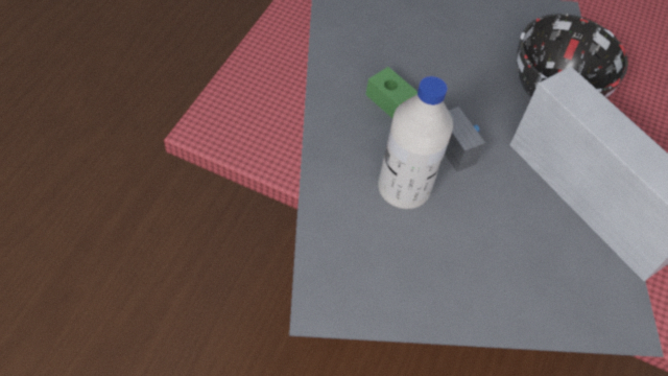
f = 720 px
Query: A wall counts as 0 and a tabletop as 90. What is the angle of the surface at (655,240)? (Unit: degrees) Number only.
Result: 0
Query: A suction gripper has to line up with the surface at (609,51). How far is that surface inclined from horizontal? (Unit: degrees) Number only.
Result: 81
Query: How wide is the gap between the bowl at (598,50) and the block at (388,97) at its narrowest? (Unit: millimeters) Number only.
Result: 141
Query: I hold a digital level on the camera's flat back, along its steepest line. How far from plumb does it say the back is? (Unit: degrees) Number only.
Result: 56
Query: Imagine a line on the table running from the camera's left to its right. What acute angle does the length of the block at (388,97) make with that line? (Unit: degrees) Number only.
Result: 49
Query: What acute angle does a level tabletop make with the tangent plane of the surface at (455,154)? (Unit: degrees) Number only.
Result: 90
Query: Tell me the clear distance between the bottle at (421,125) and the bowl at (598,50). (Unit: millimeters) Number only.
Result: 187
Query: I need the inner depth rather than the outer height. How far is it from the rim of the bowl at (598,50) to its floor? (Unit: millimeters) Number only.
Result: 75
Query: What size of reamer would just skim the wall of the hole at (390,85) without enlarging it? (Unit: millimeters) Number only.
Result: 19
